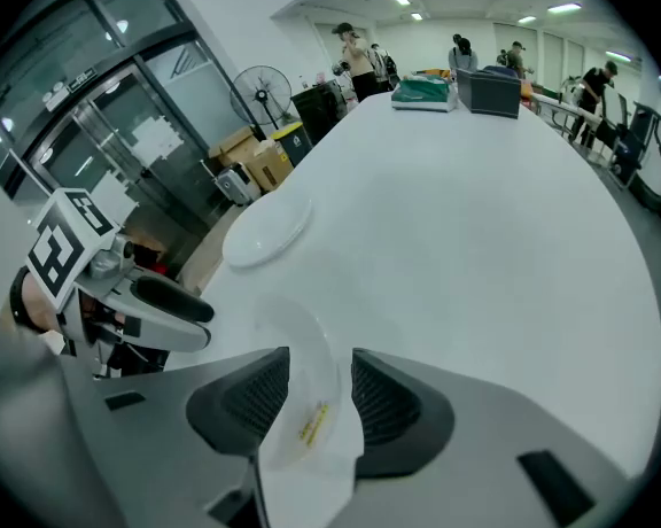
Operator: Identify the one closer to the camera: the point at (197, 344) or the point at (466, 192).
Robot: The point at (197, 344), it seems.
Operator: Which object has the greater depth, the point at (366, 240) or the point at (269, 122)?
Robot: The more distant is the point at (269, 122).
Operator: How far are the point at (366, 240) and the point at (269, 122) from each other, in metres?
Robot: My estimate is 2.748 meters.
